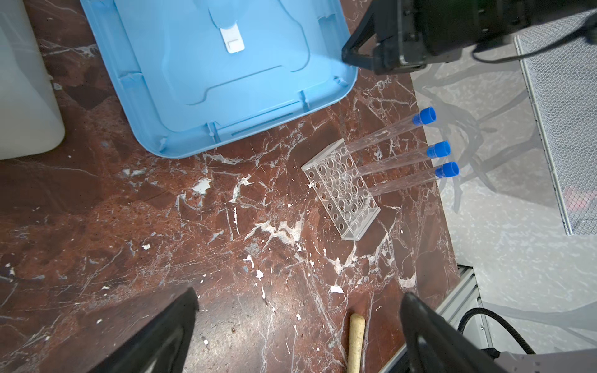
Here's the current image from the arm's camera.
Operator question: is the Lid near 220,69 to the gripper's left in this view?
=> Yep.
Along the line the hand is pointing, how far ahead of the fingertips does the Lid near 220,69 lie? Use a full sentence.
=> Only counting the approach direction, the Lid near 220,69 is forward of the fingertip plane by 193 mm.
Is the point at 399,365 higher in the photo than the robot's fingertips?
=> Nope.
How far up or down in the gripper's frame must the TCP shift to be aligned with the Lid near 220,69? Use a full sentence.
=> The up/down offset of the Lid near 220,69 from the tool axis, in the end effector's frame, is 92 mm up.
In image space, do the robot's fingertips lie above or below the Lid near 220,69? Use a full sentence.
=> The robot's fingertips appear below the Lid near 220,69 in the photo.
